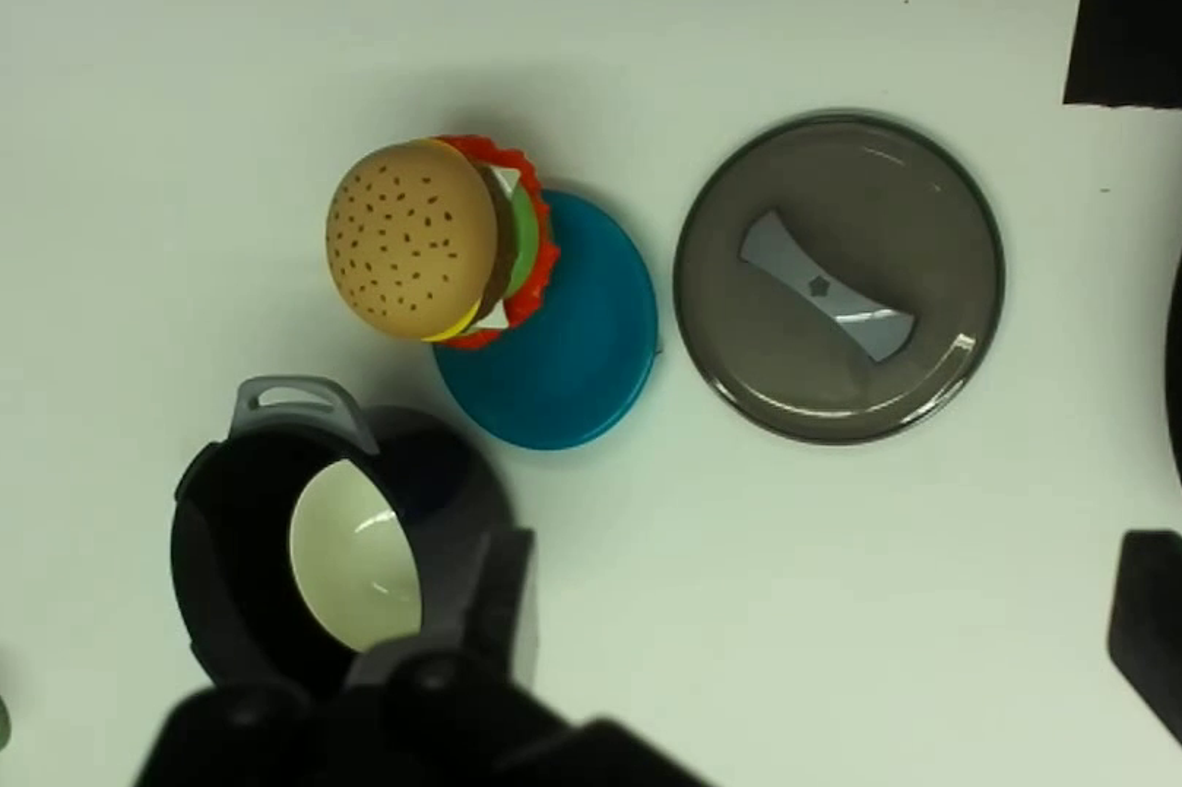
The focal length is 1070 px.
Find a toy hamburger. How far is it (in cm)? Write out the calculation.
Position in the image: (441, 248)
Edges: (330, 269), (548, 221)
Size in the image = sqrt((548 - 330)**2 + (269 - 221)**2) = 223 px
Actual size ~ 8.0 cm
Distance from the camera = focal length * actual size / size in the image = 1070 * 8.0 / 223 = 38.4 cm
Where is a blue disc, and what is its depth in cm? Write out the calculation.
Position in the image: (545, 387)
Edges: (492, 435), (630, 239)
Size in the image = sqrt((630 - 492)**2 + (435 - 239)**2) = 240 px
Actual size ~ 9.7 cm
Distance from the camera = focal length * actual size / size in the image = 1070 * 9.7 / 240 = 43.2 cm
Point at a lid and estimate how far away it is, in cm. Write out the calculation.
Position in the image: (837, 270)
Edges: (838, 114), (838, 443)
Size in the image = 443 - 114 = 329 px
Actual size ~ 11.4 cm
Distance from the camera = focal length * actual size / size in the image = 1070 * 11.4 / 329 = 37.1 cm
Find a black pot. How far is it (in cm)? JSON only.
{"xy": [260, 640], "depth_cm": 42.6}
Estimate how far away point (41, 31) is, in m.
0.50
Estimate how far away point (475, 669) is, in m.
0.12
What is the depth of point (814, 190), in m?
0.37
